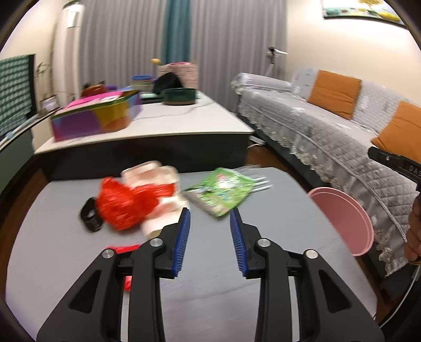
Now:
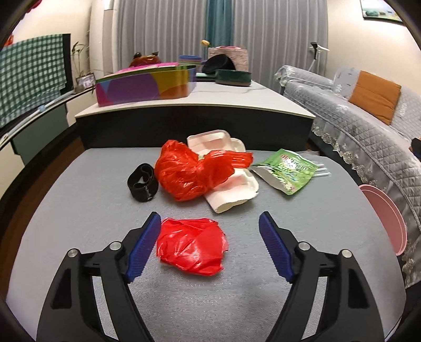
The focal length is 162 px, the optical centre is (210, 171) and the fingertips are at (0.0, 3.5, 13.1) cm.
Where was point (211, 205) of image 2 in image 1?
[144, 232]
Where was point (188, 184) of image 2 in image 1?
[121, 216]
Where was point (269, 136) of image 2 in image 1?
[209, 155]
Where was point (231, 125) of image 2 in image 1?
[171, 149]
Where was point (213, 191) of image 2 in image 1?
[145, 220]
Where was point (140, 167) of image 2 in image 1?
[90, 201]
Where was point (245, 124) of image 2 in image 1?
[184, 147]
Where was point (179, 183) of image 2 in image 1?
[115, 216]
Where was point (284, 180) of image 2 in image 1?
[215, 201]
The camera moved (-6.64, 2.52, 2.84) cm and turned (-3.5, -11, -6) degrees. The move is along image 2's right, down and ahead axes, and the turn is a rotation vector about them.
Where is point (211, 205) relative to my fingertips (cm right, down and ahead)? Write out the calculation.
In image 1: (144, 232)
Lens distortion: too large to triangulate
Depth by eye ≈ 21.6 cm
Right of the camera = (x - centre x) · depth / focal length = (211 - 210) · 21.6 / 162 = 0.1 cm
Down from the camera = (y - centre y) · depth / focal length = (205 - 171) · 21.6 / 162 = 4.5 cm
From the fingertips = (right, down, depth) - fingertips = (0.1, 4.5, 21.6) - (0.0, 3.5, 13.1) = (0.1, 1.0, 8.5) cm
Would the fingertips close on that exact spot? no
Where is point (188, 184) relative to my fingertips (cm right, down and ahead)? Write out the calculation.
In image 1: (121, 216)
Lens distortion: too large to triangulate
Depth by eye ≈ 21.1 cm
Right of the camera = (x - centre x) · depth / focal length = (188 - 210) · 21.1 / 162 = -2.9 cm
Down from the camera = (y - centre y) · depth / focal length = (184 - 171) · 21.1 / 162 = 1.7 cm
From the fingertips = (right, down, depth) - fingertips = (-2.9, 1.7, 21.1) - (0.0, 3.5, 13.1) = (-2.9, -1.8, 8.0) cm
Would the fingertips close on that exact spot? no
